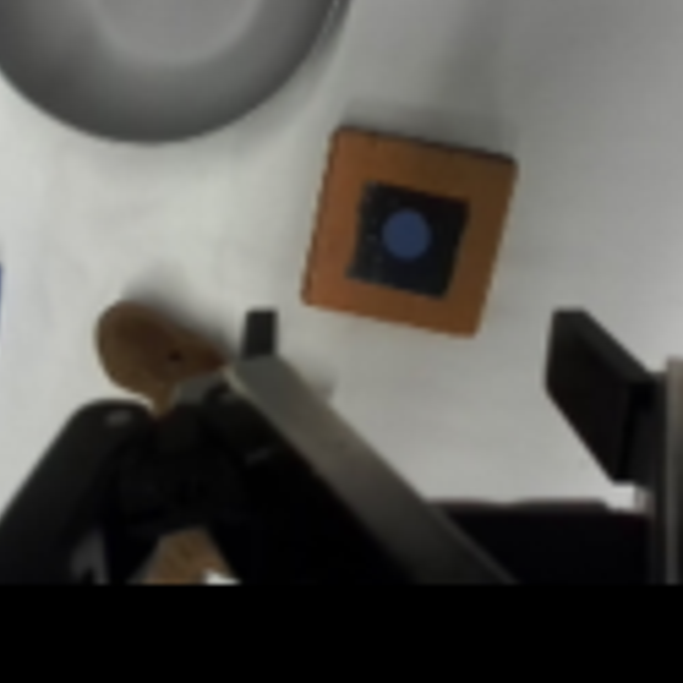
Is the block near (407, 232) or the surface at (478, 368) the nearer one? the block near (407, 232)
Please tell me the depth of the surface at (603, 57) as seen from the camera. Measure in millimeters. about 327 millimetres
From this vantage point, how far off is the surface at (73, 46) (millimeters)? about 309 millimetres
